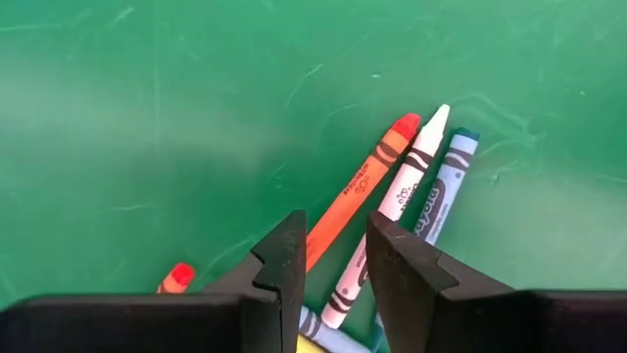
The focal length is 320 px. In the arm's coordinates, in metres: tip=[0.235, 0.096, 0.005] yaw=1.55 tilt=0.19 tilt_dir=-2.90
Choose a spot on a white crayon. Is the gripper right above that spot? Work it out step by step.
White crayon: at (406, 186)
Going straight down, the gripper lands at: (340, 222)
Error right in the image ~ 0.024 m
Error up in the image ~ 0.013 m
Image right, in the arm's axes = (cos(yaw), sin(yaw)) = (cos(1.55), sin(1.55)) = (0.021, 1.000)
Image up, in the arm's axes = (-sin(yaw), cos(yaw)) = (-1.000, 0.021)
Move = error right * image right + error up * image up = 0.024 * (0.021, 1.000) + 0.013 * (-1.000, 0.021) = (-0.012, 0.024) m
Target = tip + move = (0.235, 0.096) + (-0.012, 0.024) = (0.223, 0.120) m
Length of the move = sqrt((-0.012)**2 + 0.024**2) = 0.027 m
Lined up (within 0.02 m)? 0.027 >= 0.02, so no
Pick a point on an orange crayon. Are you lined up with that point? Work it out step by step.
Orange crayon: at (368, 172)
Going straight down, the gripper lands at: (340, 222)
Error right in the image ~ 0.011 m
Error up in the image ~ 0.018 m
Image right, in the arm's axes = (cos(yaw), sin(yaw)) = (cos(1.55), sin(1.55)) = (0.021, 1.000)
Image up, in the arm's axes = (-sin(yaw), cos(yaw)) = (-1.000, 0.021)
Move = error right * image right + error up * image up = 0.011 * (0.021, 1.000) + 0.018 * (-1.000, 0.021) = (-0.018, 0.011) m
Target = tip + move = (0.235, 0.096) + (-0.018, 0.011) = (0.217, 0.107) m
Length of the move = sqrt((-0.018)**2 + 0.011**2) = 0.021 m
Lined up (within 0.02 m)? 0.021 >= 0.02, so no
